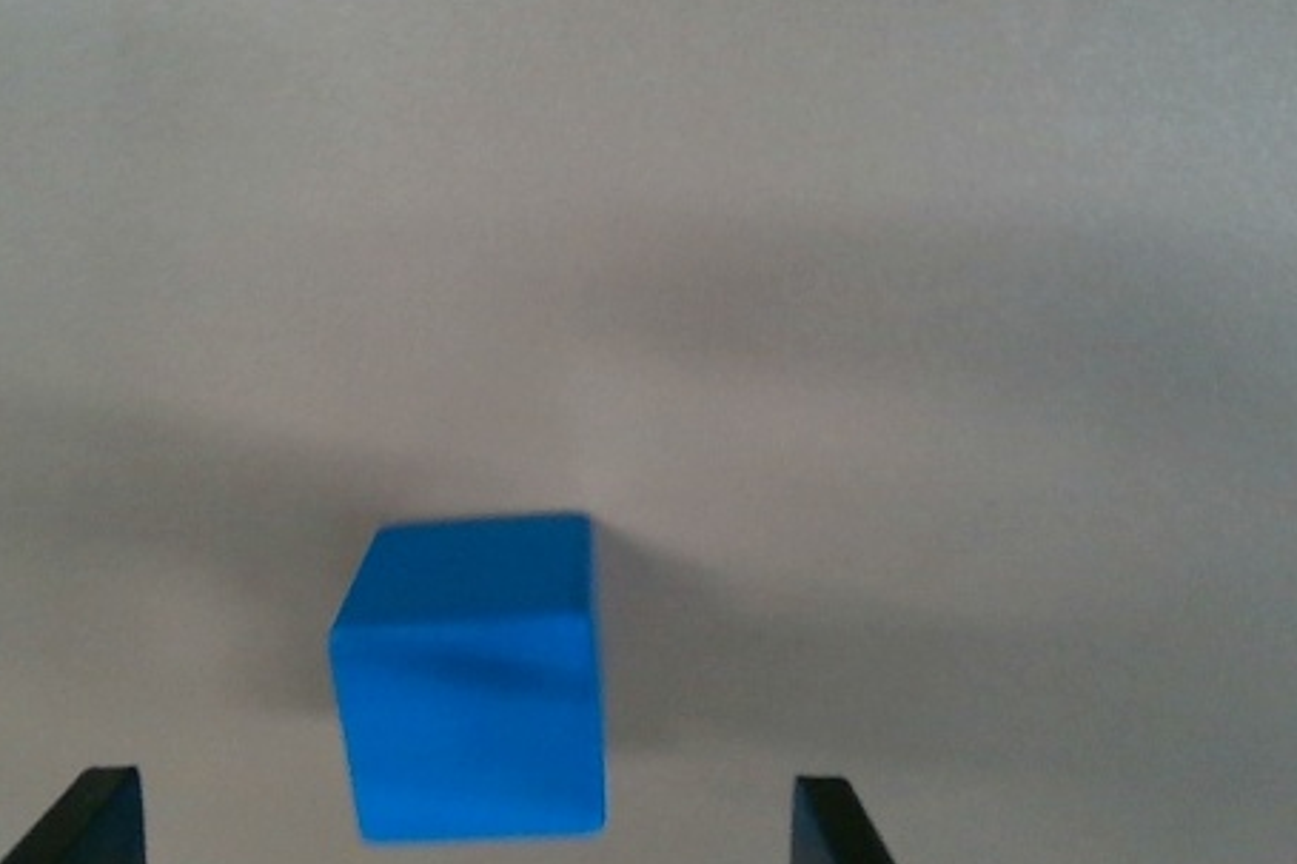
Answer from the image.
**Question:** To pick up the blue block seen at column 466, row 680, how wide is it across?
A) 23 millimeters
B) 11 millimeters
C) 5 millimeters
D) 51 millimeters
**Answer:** D)

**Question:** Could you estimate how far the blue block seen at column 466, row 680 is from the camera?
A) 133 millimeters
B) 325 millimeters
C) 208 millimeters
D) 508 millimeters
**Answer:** C)

